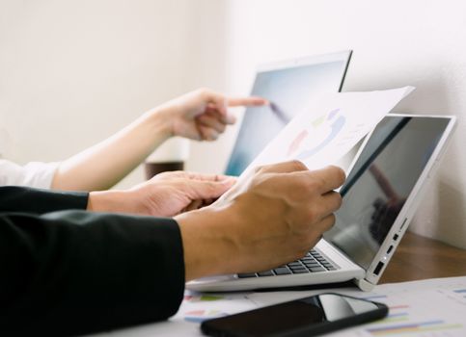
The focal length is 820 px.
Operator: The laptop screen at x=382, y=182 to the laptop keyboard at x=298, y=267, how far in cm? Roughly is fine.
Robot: Straight line: 16 centimetres.
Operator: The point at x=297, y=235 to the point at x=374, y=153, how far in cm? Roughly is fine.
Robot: Straight line: 22 centimetres.
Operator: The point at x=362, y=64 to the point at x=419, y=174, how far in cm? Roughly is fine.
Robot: Straight line: 37 centimetres.
